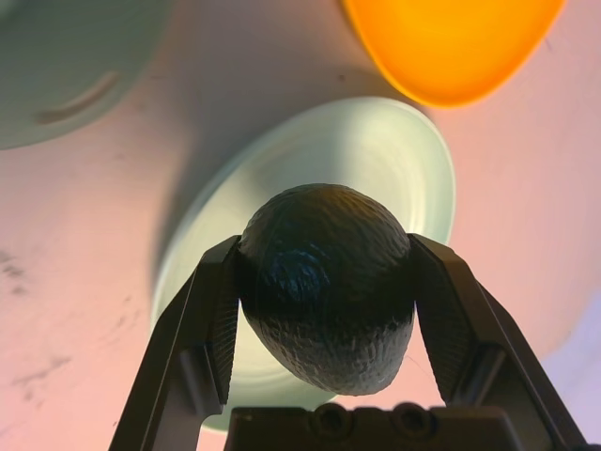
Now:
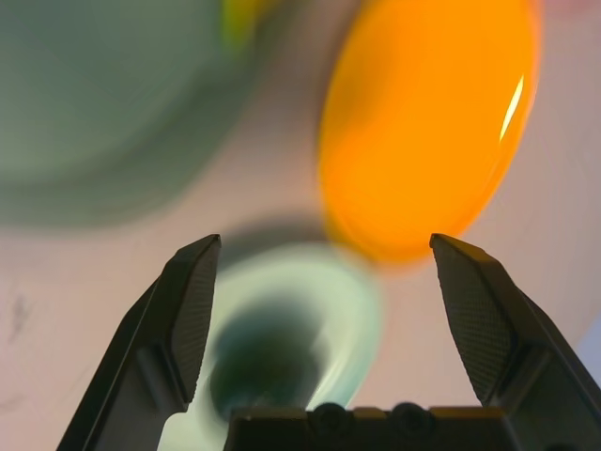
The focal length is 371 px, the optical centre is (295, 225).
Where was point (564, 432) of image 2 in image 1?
on the gripper
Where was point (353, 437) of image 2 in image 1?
on the gripper
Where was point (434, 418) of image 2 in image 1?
on the gripper
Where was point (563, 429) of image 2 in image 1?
on the gripper
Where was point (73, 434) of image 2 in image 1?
on the gripper
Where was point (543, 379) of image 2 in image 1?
on the gripper
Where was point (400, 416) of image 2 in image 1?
on the gripper
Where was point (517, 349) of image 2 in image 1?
on the gripper
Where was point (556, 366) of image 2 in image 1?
on the gripper
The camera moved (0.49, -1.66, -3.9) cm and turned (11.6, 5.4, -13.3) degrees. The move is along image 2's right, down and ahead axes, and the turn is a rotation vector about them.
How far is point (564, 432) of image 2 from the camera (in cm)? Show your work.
Match in image 1: it moves with the camera, so can't triangulate
Depth by eye ≈ 7.0 cm
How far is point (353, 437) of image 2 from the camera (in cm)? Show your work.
Match in image 1: it moves with the camera, so can't triangulate
Depth by eye ≈ 6.0 cm
